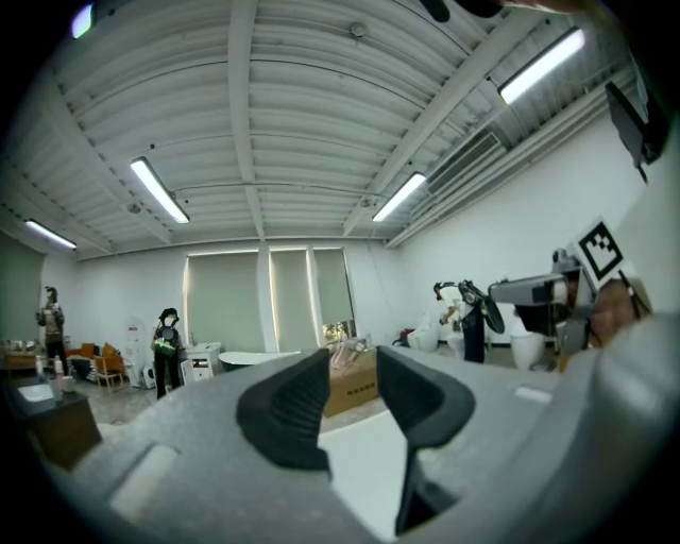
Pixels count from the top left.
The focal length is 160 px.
[request] Of the surface at (313, 210) and the cardboard box seen at (356, 388), which one is farther from the camera? Format: JSON
[reply] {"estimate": "surface at (313, 210)"}
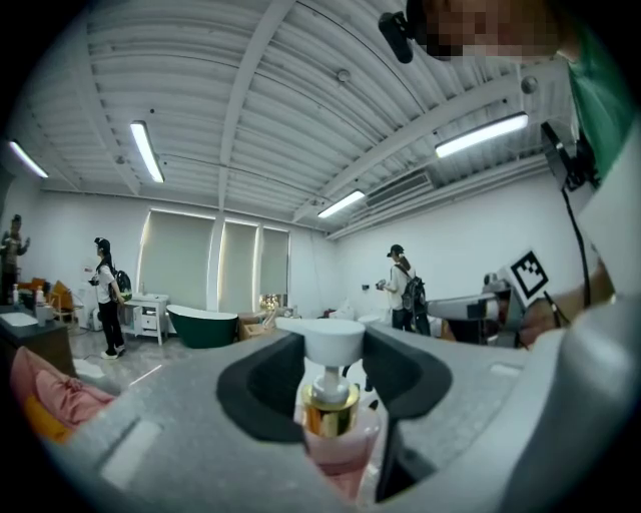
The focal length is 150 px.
[request] Of the surface at (431, 259) and the surface at (211, 344), which one is farther from the camera? Format: JSON
[reply] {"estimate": "surface at (431, 259)"}
